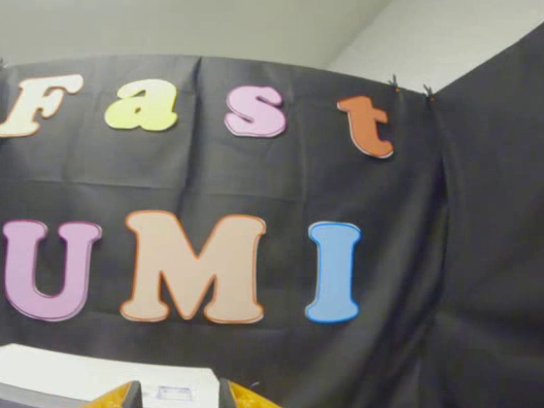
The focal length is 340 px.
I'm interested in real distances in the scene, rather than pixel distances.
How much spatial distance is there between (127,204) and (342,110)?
2.637 ft

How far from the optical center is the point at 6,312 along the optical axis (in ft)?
2.184

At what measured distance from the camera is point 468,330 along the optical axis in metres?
0.820

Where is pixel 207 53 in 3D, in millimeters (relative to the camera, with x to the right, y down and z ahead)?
(-398, -1292, 2240)

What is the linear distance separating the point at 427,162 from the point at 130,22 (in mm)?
2027

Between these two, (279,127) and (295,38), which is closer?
(279,127)

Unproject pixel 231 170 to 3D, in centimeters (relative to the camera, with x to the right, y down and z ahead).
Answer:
(-11.0, -10.8, 93.7)

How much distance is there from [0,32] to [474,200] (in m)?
2.873

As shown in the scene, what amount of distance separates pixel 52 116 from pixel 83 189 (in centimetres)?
37.1

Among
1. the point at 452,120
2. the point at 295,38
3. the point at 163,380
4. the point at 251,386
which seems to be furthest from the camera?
the point at 295,38

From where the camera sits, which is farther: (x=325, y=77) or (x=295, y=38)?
(x=295, y=38)

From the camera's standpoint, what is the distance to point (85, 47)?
1.935m

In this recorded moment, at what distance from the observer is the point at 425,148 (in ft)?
3.820

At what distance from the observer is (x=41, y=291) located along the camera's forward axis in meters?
0.707

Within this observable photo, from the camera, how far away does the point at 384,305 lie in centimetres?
88.3

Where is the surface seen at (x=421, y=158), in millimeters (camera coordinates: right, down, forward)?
(551, -203, 1138)

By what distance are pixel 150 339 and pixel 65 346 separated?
0.240m

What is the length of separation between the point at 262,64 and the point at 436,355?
129.6cm

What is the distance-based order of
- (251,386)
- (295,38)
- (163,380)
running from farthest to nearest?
(295,38), (251,386), (163,380)

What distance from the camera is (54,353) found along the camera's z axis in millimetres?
472

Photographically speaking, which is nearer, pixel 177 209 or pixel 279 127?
pixel 177 209

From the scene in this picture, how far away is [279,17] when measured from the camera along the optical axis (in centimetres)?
198.2

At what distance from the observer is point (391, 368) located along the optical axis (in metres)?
0.856
